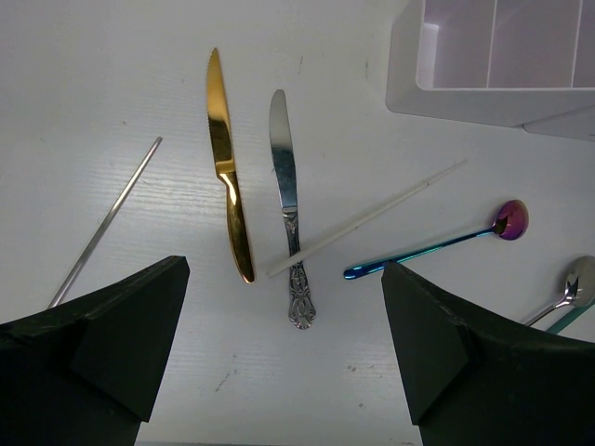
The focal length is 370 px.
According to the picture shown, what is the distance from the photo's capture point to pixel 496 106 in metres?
0.308

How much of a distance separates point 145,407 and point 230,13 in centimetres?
33.6

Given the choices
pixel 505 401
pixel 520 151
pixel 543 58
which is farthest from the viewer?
pixel 520 151

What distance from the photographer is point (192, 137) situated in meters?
0.336

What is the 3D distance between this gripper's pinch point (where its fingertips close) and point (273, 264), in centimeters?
20.4

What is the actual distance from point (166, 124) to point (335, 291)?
22.3 centimetres

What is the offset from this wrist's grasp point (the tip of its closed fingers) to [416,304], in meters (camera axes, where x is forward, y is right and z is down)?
(-0.042, 0.041, 0.006)

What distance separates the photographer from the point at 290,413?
363 mm

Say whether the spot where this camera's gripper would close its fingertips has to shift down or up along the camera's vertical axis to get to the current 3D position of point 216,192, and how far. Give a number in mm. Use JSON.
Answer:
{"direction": "up", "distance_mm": 48}

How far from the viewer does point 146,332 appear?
11.2 centimetres

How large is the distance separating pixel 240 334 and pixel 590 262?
15.05 inches

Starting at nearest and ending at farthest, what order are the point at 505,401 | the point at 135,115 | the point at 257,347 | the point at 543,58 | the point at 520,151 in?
the point at 505,401 → the point at 543,58 → the point at 135,115 → the point at 257,347 → the point at 520,151

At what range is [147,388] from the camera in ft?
0.370

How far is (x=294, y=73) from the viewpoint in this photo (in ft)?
1.129

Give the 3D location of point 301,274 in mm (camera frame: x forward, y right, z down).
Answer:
(353, 4, 47)

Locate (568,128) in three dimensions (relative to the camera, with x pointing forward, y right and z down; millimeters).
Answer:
(349, 262, -94)

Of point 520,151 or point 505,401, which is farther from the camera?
point 520,151

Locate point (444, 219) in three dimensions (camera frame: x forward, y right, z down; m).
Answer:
(0.371, 0.150, -0.007)

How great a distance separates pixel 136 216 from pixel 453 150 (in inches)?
12.39

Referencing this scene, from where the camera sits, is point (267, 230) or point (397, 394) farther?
point (397, 394)

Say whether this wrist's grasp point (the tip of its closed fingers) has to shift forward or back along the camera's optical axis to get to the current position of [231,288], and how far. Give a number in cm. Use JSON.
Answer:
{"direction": "forward", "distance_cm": 19.9}

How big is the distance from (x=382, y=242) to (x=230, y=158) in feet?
0.554

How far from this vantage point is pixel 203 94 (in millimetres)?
335

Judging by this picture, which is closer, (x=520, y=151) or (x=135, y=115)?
(x=135, y=115)

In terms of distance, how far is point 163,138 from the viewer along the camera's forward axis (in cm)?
33.3

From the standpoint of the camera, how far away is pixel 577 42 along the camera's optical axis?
10.09 inches

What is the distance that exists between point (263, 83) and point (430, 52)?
0.545 feet
